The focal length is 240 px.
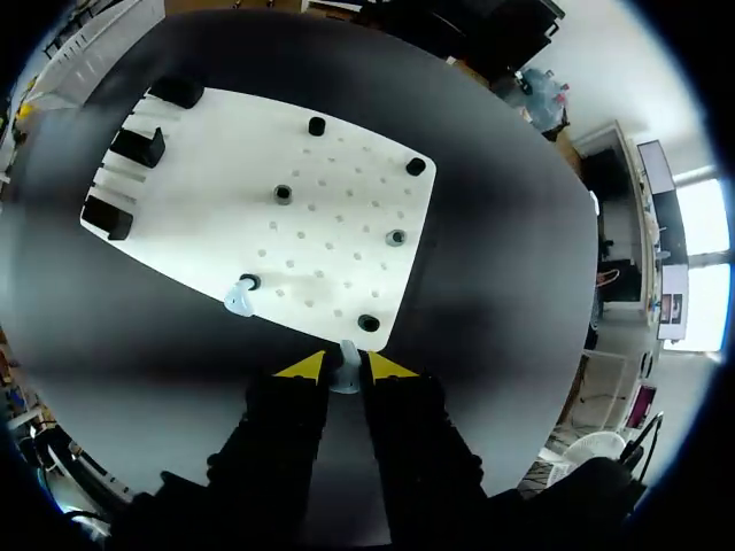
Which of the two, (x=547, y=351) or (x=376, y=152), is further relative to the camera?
(x=547, y=351)

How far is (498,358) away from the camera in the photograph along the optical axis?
0.195 m

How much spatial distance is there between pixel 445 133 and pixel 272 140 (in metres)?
0.156

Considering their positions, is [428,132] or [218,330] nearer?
[218,330]

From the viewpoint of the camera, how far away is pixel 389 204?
0.562ft

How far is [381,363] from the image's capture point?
0.098 metres

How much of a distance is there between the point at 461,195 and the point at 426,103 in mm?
102

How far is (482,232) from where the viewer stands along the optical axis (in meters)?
0.196

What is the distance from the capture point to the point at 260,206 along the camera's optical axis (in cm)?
15.1

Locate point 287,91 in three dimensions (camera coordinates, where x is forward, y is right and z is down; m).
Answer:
(0.165, -0.057, -0.153)

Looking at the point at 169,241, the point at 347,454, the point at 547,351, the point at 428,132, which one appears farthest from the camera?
the point at 547,351

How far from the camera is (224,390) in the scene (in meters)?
0.142

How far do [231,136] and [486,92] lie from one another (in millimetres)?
306

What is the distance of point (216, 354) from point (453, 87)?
1.139 feet

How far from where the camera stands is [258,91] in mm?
159

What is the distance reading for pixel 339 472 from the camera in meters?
0.157

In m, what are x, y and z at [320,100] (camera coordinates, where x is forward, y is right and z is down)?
(0.171, -0.028, -0.142)

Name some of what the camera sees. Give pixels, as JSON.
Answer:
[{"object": "small pale earbud", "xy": [346, 377]}]
